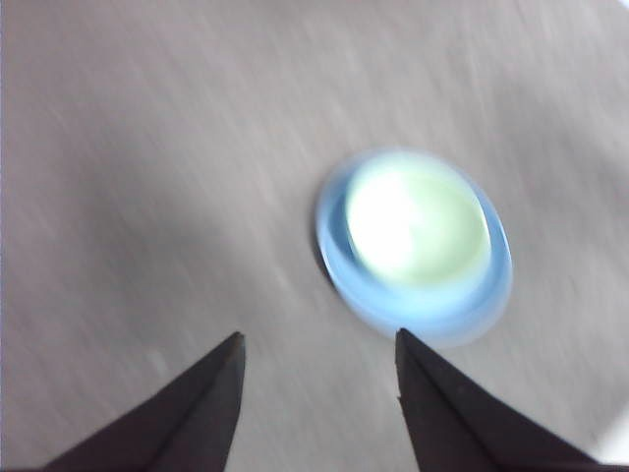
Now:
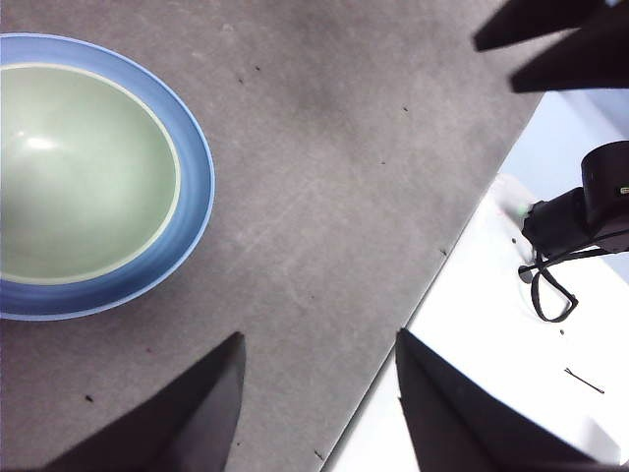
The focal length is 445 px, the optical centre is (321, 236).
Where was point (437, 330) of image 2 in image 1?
out of view
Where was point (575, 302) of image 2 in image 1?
out of view
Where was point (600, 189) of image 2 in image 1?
out of view
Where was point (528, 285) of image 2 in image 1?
out of view
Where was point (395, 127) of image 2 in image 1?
[559, 304]
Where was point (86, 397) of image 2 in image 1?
out of view
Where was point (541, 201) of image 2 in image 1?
out of view
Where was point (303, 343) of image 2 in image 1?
out of view
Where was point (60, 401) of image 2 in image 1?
out of view
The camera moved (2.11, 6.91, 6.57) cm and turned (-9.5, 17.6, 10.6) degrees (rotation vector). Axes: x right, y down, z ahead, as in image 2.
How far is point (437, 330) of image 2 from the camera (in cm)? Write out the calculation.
In image 1: out of view, so can't triangulate
Depth: about 40.6 cm
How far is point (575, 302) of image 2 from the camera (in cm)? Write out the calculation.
In image 1: out of view, so can't triangulate
Depth: about 49.3 cm
